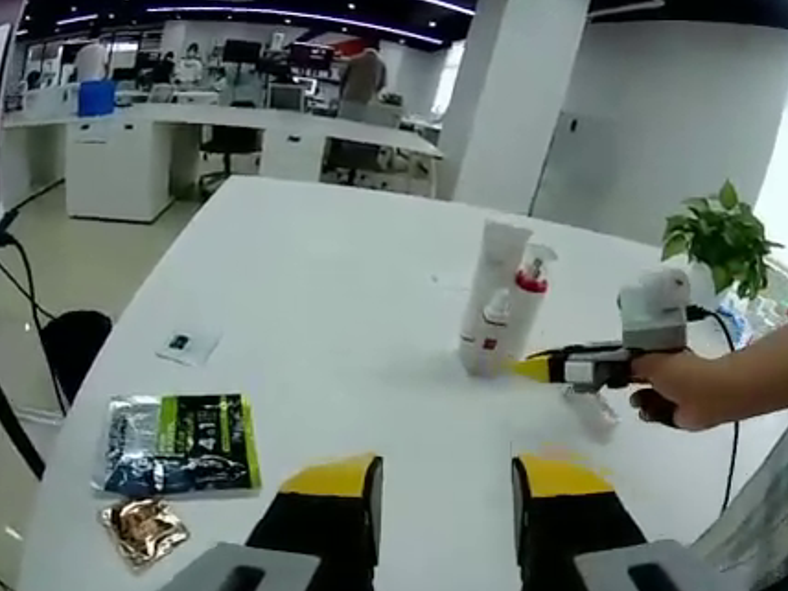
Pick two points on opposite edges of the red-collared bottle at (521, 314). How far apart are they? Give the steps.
Real size ~ 14.7 cm
Edges: (508, 359), (542, 245)
Apparent size = sqrt((542 - 508)**2 + (359 - 245)**2) = 119 px
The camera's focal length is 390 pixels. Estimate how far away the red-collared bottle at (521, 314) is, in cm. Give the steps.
Distance = focal length * real size / apparent size = 390 * 14.7 / 119 = 48.2 cm
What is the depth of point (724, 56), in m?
1.929
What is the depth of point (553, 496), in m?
0.079
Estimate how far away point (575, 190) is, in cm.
344.2
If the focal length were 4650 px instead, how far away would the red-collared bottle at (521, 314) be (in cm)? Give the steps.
Distance = focal length * real size / apparent size = 4650 * 14.7 / 119 = 574.4 cm
